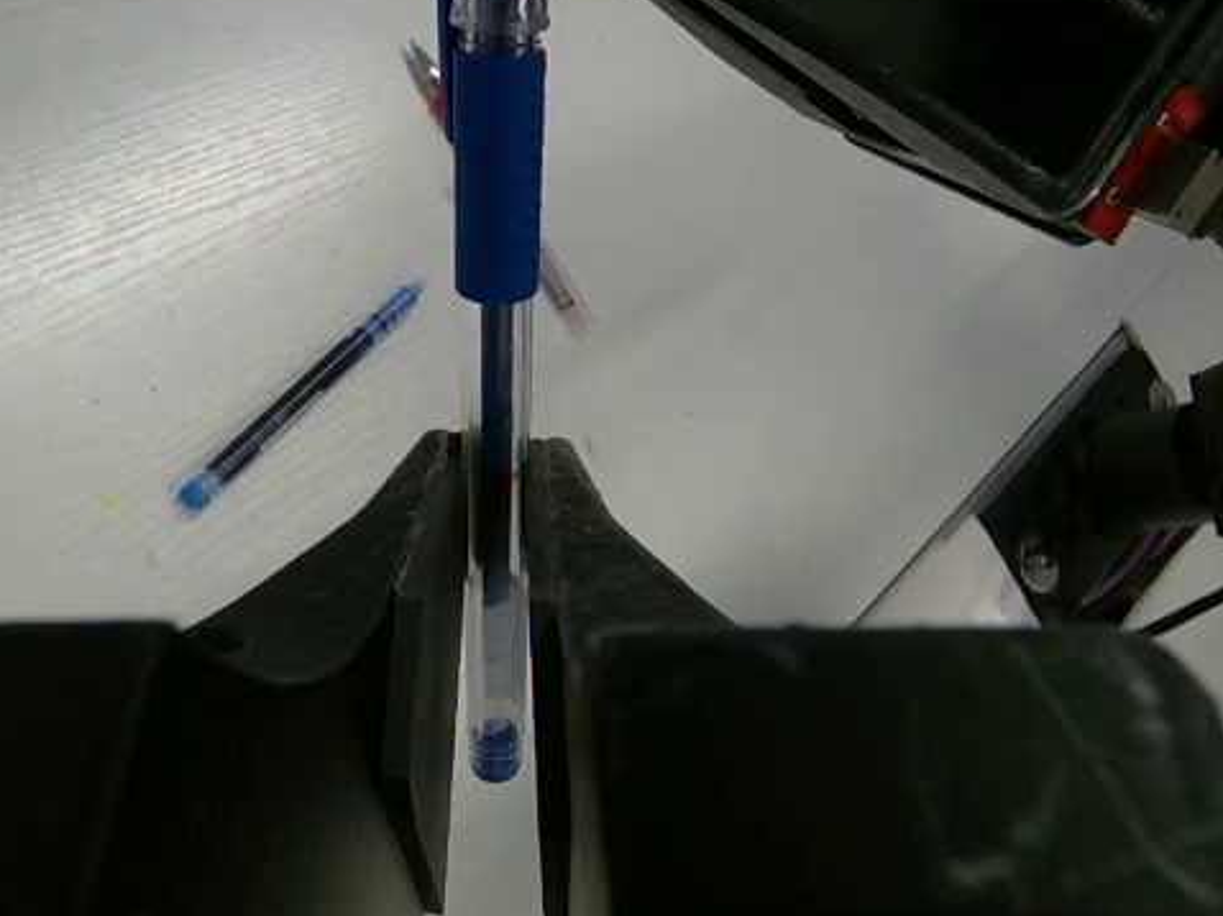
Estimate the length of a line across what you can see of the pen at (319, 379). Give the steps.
Real span ≈ 11.6 cm
Edge pixels: (184, 505), (421, 285)
Span in pixels = √((421 − 184)² + (505 − 285)²) = 323 px
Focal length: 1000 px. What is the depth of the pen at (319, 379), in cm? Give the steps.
Depth = focal length × real span ÷ span in pixels = 1000 × 11.6 ÷ 323 = 35.9 cm
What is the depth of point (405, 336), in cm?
37.4
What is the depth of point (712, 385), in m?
0.442
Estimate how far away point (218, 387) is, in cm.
33.5
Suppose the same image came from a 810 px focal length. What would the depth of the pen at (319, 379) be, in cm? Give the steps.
Depth = focal length × real span ÷ span in pixels = 810 × 11.6 ÷ 323 = 29.1 cm
